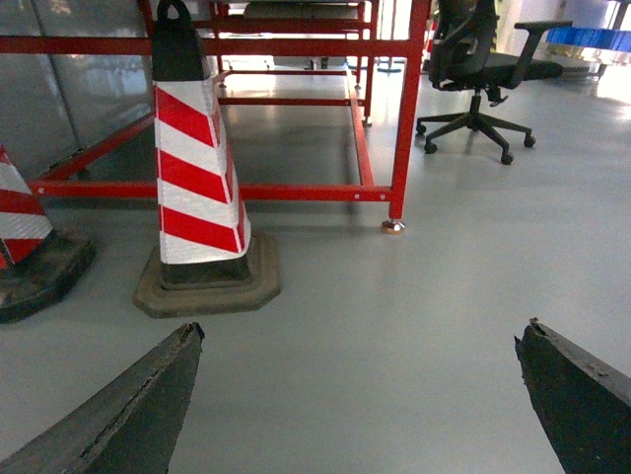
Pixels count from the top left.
How far is point x=413, y=39 from point x=67, y=421? (in metres) -> The distance is about 1.11 m.
Quick one: depth of point x=70, y=273? (in metres) -> It's about 1.03 m away.
Camera-wise, point x=149, y=398 or point x=494, y=155, which is closer? -> Point x=149, y=398, by the look of it.
Who's farther from the camera here, point x=262, y=326 or point x=67, y=421? -> Point x=262, y=326 is the farther one.
How far away does point x=413, y=39 sit from the point where this was shot? (in metres) -> The depth is 0.99 m.
Please determine how far apart point x=262, y=326 and point x=149, y=398 are. (in metres) -> About 0.87 m.
